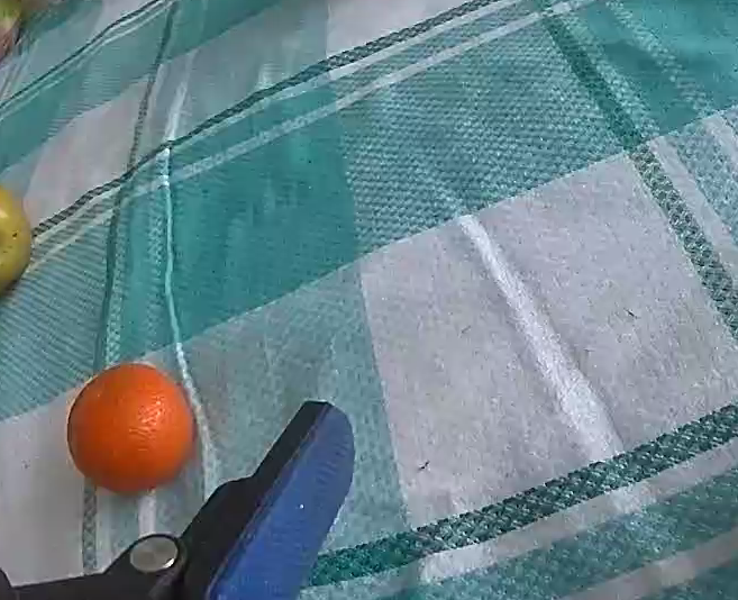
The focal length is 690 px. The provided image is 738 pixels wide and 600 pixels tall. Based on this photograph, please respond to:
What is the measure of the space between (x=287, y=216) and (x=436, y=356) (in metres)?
0.08

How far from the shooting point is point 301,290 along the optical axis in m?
0.19

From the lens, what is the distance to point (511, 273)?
159 millimetres

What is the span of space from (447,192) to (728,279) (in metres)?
0.08

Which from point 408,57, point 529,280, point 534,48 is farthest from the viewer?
point 408,57

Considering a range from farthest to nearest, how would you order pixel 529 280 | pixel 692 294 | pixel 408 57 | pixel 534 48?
pixel 408 57 > pixel 534 48 > pixel 529 280 > pixel 692 294

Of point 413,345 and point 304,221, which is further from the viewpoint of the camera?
point 304,221

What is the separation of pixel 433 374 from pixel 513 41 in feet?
0.38

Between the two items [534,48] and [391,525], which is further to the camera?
[534,48]

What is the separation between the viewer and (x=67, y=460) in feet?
0.65

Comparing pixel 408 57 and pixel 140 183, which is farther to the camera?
pixel 140 183

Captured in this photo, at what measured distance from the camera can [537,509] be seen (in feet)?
0.41

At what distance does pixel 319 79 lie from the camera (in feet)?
0.79

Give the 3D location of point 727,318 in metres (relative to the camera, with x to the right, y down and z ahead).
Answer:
(0.072, 0.005, 0.127)

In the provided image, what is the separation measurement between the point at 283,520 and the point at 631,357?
78mm

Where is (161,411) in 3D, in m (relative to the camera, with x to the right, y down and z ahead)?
(-0.052, 0.027, 0.164)

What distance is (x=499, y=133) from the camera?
0.613 feet

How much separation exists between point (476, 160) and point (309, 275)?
0.182 ft

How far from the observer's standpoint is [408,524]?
137mm

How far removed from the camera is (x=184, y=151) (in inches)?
10.12

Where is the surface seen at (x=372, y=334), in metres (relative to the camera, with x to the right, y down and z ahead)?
(0.001, 0.008, 0.168)

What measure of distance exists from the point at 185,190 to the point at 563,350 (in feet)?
0.51

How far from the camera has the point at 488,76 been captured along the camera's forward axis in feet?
0.67
